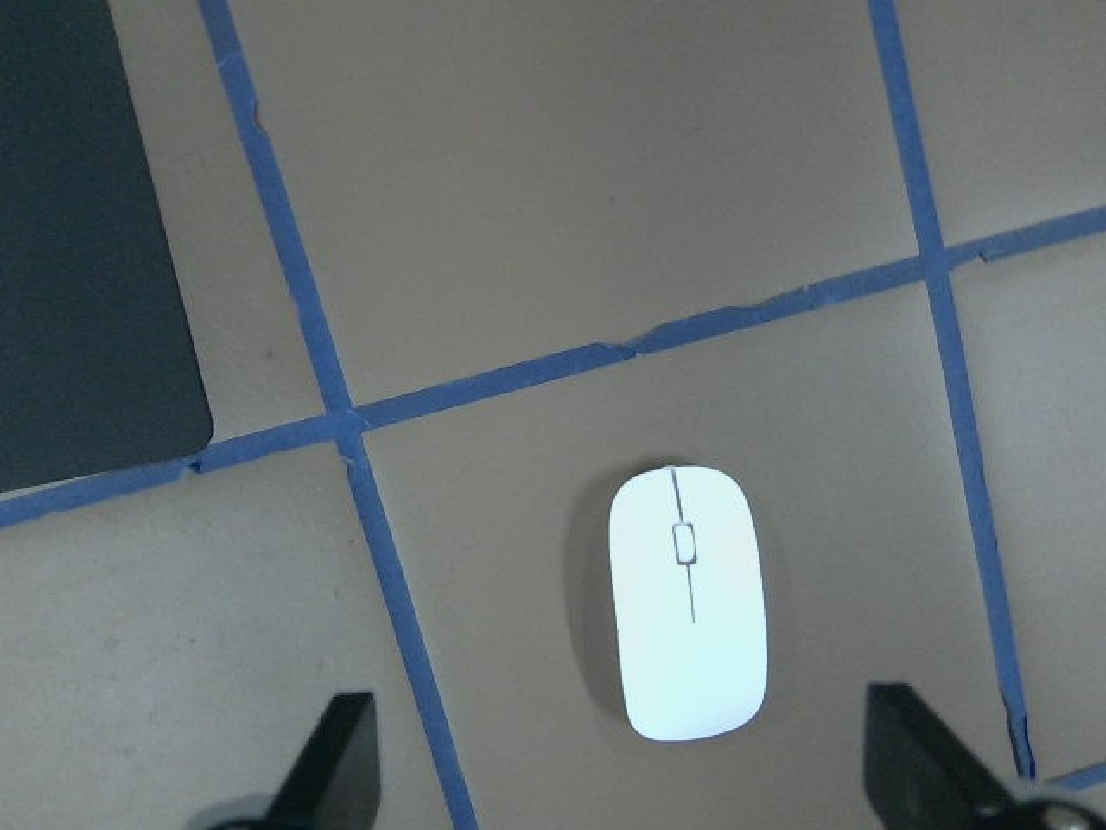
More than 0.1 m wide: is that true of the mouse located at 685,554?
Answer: Nope.
